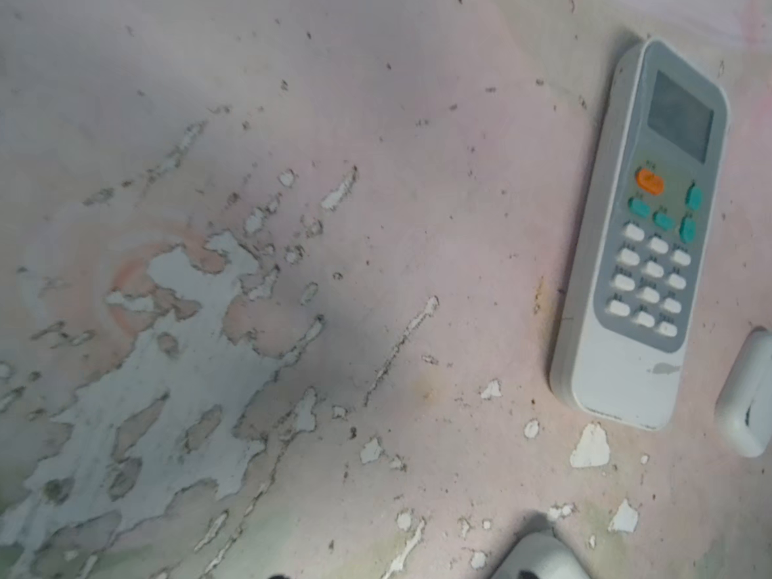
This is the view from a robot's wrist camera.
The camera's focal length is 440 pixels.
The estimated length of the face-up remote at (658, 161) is 0.13 m.
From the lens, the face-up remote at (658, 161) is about 0.17 m away.
